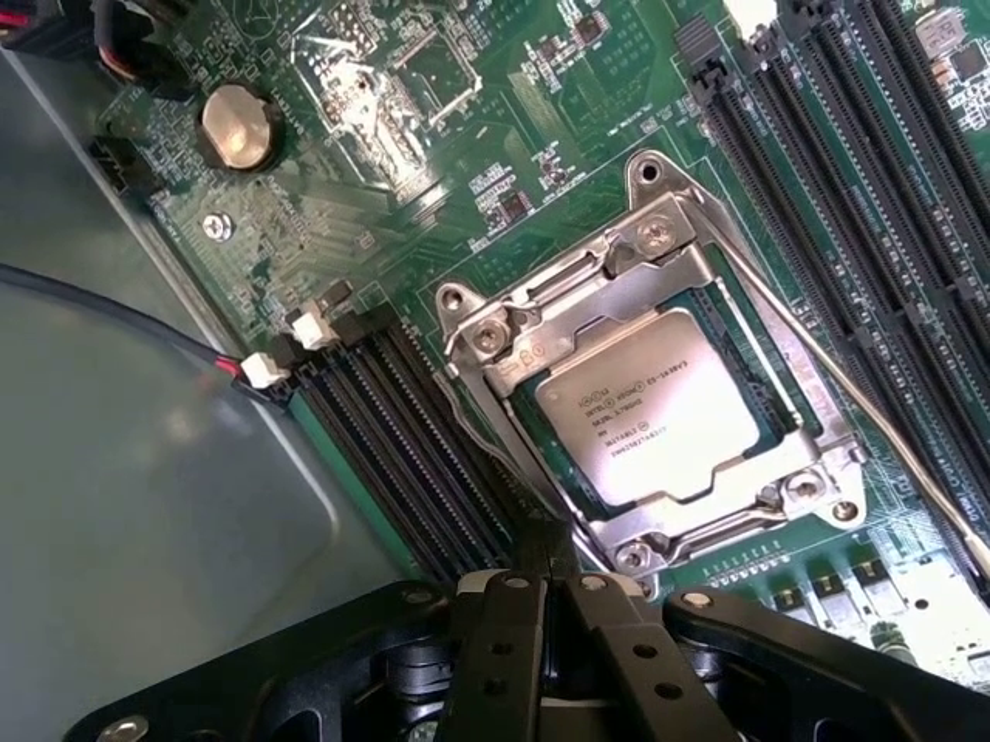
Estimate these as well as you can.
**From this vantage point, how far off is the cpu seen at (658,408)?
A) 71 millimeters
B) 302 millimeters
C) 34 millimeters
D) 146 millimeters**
D

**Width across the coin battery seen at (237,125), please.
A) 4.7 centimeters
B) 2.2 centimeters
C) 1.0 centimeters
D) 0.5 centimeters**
B

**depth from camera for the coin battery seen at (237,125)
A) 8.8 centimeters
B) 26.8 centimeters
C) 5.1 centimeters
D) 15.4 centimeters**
D

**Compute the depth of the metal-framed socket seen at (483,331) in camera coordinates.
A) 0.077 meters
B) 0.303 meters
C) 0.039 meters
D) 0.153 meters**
D

